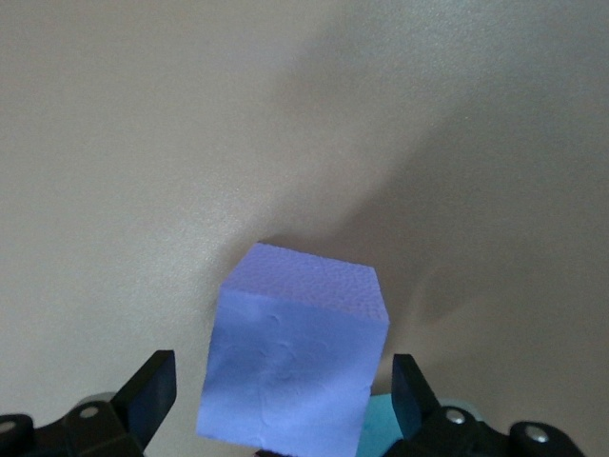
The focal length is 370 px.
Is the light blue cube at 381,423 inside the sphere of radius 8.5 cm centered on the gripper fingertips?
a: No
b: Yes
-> b
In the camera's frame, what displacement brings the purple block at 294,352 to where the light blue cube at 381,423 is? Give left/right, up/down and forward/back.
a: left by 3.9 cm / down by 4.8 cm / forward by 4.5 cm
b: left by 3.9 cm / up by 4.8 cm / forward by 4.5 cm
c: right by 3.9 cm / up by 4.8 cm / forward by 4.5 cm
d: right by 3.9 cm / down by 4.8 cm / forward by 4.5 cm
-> d
